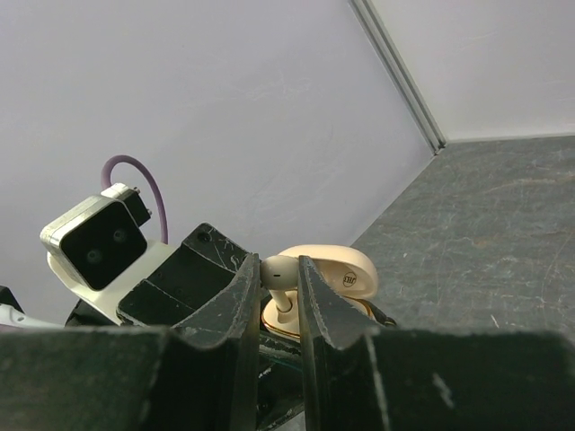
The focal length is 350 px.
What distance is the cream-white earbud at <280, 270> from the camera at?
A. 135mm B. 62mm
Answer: A
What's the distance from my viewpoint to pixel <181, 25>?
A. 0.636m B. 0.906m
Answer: A
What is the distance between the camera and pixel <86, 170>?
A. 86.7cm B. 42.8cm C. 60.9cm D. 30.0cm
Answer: C
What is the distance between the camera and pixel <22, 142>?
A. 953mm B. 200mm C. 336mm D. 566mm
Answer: D
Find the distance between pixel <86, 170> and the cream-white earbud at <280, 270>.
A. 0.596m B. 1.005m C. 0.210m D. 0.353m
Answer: A
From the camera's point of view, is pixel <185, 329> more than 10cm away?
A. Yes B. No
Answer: B
